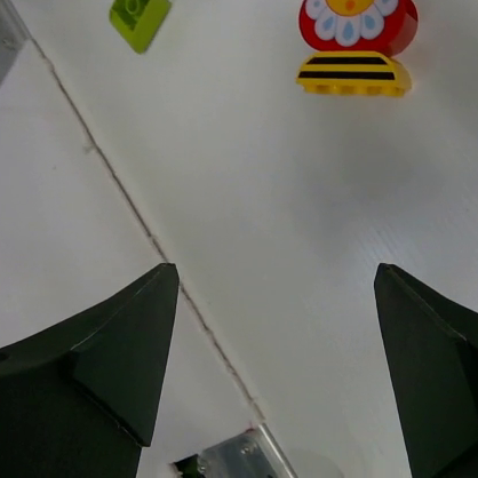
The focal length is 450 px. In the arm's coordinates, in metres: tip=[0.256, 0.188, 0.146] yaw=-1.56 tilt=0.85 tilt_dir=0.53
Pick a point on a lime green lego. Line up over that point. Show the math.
Lime green lego: pixel (140, 9)
Spot straight below the gripper: (400, 209)
Offset right in the image ~ -0.192 m
Offset up in the image ~ 0.142 m
Image right, in the arm's axes = (cos(yaw), sin(yaw)) = (cos(-1.56), sin(-1.56)) = (0.011, -1.000)
Image up, in the arm's axes = (-sin(yaw), cos(yaw)) = (1.000, 0.011)
Move = offset right * image right + offset up * image up = -0.192 * (0.011, -1.000) + 0.142 * (1.000, 0.011) = (0.140, 0.194) m
Target = tip + move = (0.256, 0.188) + (0.140, 0.194) = (0.396, 0.382) m
Length of the move = sqrt(0.140**2 + 0.194**2) = 0.239 m
Lined up before the move (within 0.02 m)? 0.239 >= 0.02, so no
